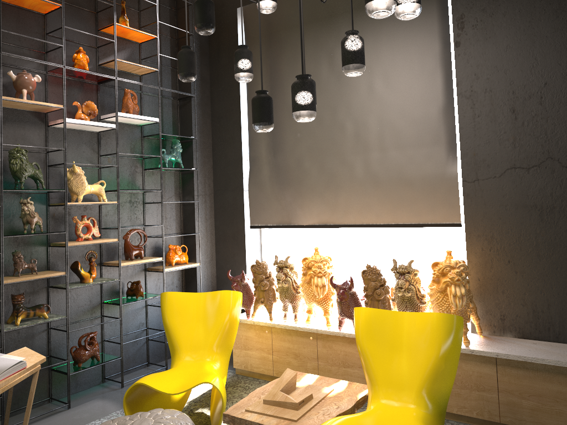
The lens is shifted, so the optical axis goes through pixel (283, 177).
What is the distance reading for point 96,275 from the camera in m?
4.21

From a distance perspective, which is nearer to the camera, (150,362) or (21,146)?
(21,146)

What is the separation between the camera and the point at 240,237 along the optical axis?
5249mm

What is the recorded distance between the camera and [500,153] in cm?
357

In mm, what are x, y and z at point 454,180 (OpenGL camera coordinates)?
(1383, -25, -3965)

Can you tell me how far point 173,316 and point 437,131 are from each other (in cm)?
259

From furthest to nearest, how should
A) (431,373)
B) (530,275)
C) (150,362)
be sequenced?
(150,362)
(530,275)
(431,373)

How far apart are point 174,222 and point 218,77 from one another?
5.52 ft

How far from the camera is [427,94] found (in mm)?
4118

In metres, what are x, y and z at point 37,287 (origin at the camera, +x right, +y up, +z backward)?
(-2.00, -0.90, -3.98)

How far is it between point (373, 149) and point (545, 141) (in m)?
1.41

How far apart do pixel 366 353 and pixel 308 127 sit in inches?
95.9

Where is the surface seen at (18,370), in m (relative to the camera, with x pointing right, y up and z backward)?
(-1.66, -1.21, -3.06)

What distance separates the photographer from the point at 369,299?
366 centimetres

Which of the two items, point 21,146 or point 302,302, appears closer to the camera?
point 21,146

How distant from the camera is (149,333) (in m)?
4.86

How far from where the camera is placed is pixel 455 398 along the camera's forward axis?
10.9 feet

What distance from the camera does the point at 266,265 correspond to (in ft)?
14.2

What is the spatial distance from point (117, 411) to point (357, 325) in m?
2.09

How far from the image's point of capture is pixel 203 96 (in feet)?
17.9

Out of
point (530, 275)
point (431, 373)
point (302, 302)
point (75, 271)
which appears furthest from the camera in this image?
point (302, 302)

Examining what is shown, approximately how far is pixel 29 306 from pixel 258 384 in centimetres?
198

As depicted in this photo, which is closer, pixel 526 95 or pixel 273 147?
pixel 526 95
